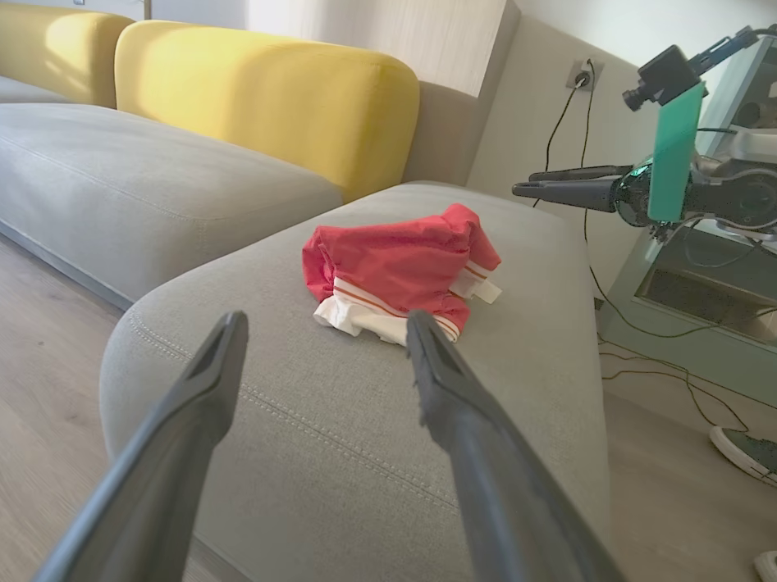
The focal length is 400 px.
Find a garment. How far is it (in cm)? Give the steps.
Pixel: (389, 269)
Opposite edges: (314, 295), (497, 265)
Apparent span = sqrt((497 - 314)^2 + (295 - 265)^2) = 185 px
Real span: about 20.8 cm
Distance = focal length * real span / apparent span = 400 * 20.8 / 185 = 45.0 cm
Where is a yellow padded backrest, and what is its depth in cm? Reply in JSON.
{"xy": [308, 101], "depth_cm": 109.4}
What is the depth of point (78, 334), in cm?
86.7
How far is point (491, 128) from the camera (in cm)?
138.1
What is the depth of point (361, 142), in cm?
107.0
